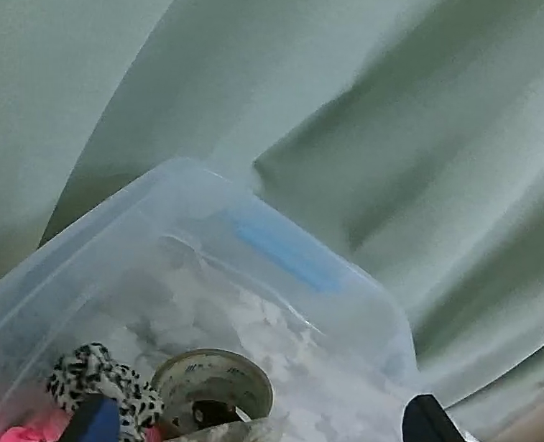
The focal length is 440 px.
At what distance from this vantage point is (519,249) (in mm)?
365

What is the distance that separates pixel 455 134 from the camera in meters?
0.298

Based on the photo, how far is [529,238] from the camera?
1.186ft

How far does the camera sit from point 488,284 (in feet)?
1.274

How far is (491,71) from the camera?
10.69 inches

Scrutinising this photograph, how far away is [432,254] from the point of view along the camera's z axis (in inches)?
14.08

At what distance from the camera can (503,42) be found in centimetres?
26.1

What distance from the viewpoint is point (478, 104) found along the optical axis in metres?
0.284
